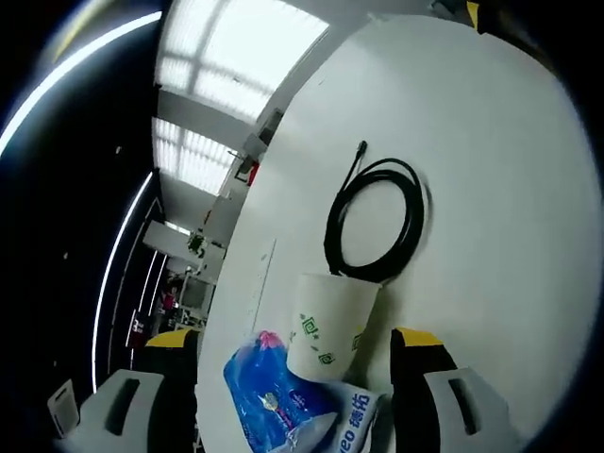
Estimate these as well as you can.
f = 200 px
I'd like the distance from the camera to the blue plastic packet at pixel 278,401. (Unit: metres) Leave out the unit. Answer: 0.131
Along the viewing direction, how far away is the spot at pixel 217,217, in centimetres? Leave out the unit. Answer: 214.2
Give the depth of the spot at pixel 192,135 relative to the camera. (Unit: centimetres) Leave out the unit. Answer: 278.8
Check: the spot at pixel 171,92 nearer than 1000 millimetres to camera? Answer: No
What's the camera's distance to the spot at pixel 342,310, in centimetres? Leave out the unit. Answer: 12.6
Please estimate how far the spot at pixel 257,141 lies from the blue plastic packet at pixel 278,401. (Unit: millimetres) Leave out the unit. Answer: 2250
